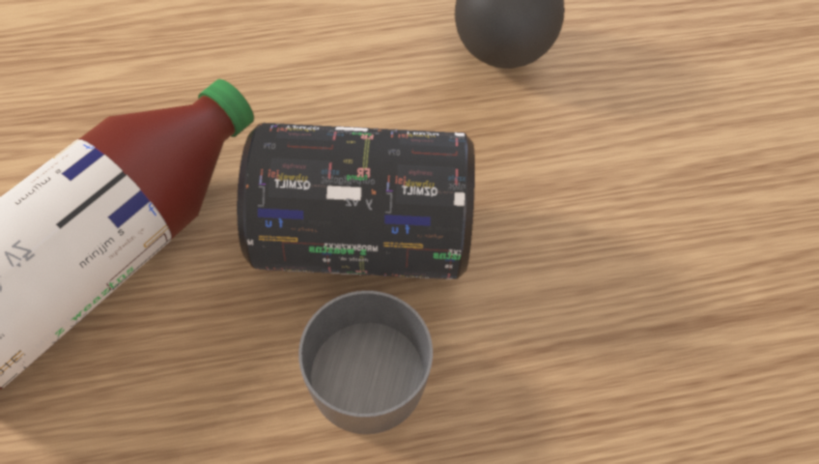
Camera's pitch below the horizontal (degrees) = 59
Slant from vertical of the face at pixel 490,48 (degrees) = 1
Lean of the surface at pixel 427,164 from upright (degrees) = 86
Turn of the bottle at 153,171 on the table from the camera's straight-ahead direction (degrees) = 36
